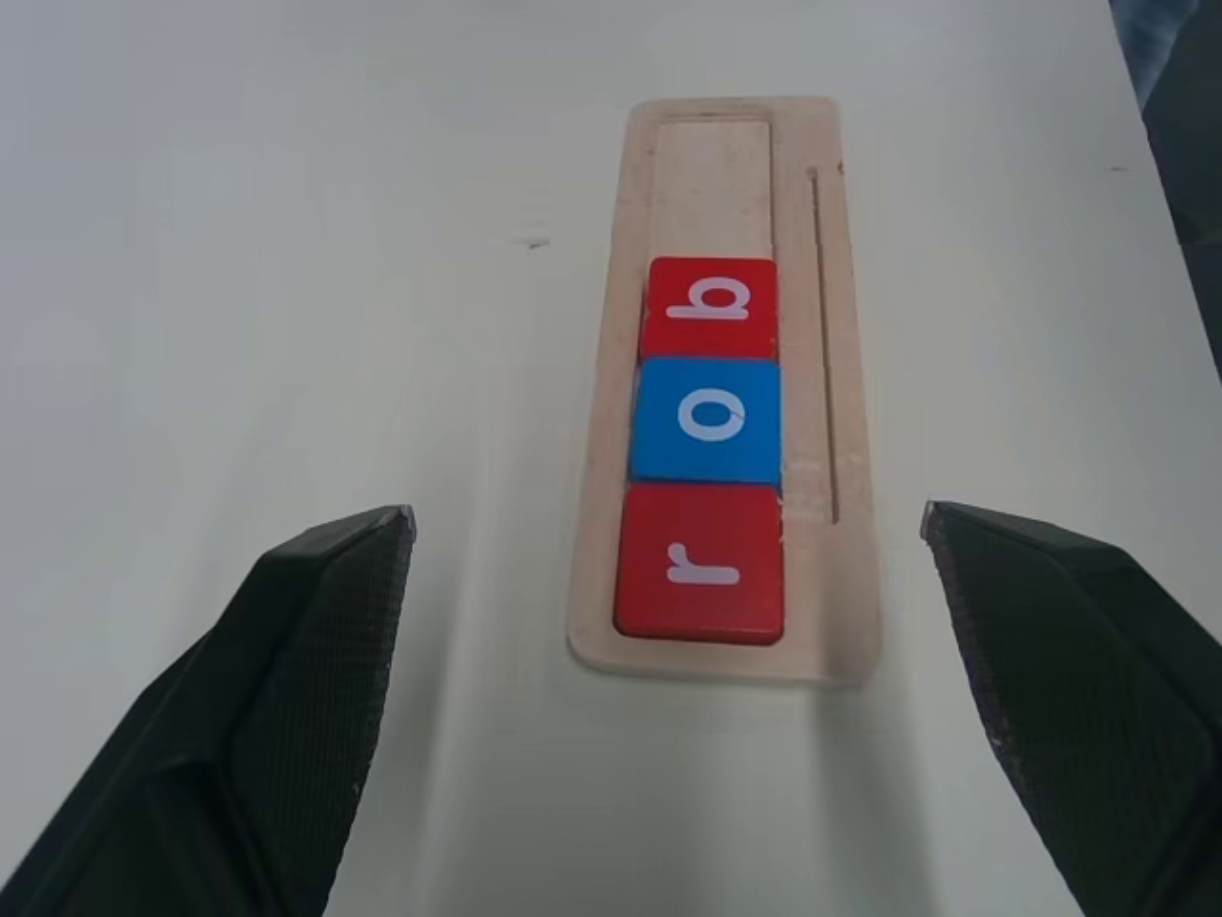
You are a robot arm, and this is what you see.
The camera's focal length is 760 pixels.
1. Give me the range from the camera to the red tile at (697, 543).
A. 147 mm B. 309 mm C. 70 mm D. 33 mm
A
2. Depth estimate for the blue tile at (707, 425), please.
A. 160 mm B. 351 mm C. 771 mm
A
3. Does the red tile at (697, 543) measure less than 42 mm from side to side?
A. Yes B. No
A
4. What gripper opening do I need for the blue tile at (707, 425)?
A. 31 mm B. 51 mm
A
